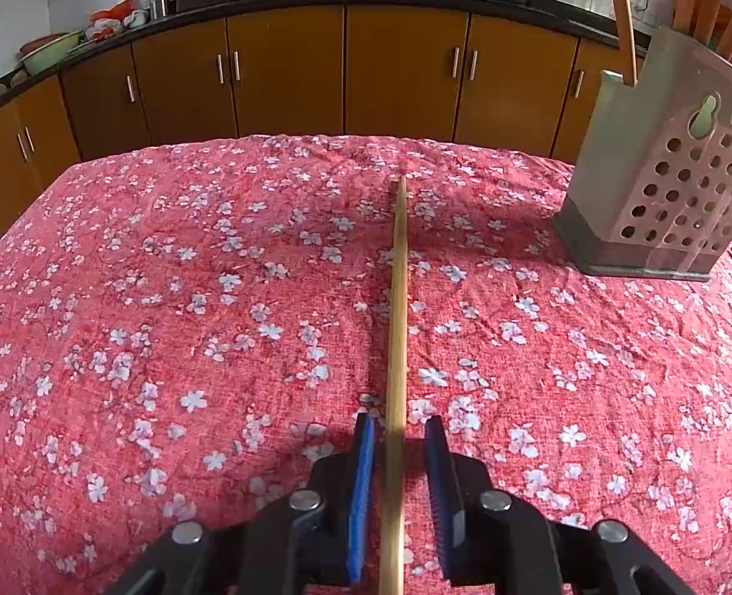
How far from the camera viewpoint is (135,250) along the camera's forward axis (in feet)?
0.663

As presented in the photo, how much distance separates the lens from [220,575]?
0.059 metres

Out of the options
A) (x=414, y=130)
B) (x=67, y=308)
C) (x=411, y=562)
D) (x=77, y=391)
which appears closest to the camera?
(x=411, y=562)

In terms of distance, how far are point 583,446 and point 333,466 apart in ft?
0.317

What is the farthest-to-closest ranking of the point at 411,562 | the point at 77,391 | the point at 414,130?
the point at 414,130 → the point at 77,391 → the point at 411,562

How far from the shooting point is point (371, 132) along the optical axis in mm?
1267

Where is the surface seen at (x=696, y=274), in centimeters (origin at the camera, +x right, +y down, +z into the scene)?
(22.9, -2.3, 19.5)

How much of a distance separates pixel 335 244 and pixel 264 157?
12.9 centimetres

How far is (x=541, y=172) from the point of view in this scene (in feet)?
0.883

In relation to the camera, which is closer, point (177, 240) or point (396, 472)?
point (396, 472)

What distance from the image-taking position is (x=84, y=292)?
17.8 cm

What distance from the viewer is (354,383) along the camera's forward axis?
0.468ft

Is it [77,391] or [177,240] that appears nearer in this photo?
[77,391]

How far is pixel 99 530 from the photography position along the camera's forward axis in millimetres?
95

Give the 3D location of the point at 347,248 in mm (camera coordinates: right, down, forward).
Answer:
(-10, -26, 199)

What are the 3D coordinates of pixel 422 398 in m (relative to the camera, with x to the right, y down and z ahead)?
(0.021, 0.037, 0.138)

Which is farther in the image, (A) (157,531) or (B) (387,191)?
(B) (387,191)

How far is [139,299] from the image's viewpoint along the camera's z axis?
0.572ft

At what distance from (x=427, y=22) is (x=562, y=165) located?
101.7cm

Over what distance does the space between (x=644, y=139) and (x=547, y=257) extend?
8.9 centimetres

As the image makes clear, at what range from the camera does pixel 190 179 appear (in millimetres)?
258

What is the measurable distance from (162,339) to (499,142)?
137.5 cm
